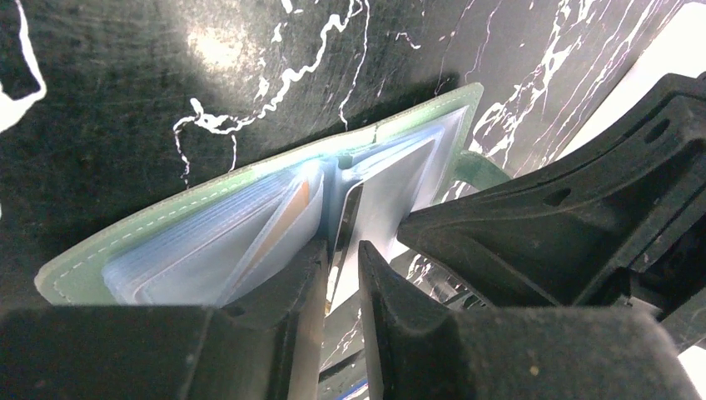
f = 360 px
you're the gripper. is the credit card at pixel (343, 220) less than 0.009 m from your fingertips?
No.

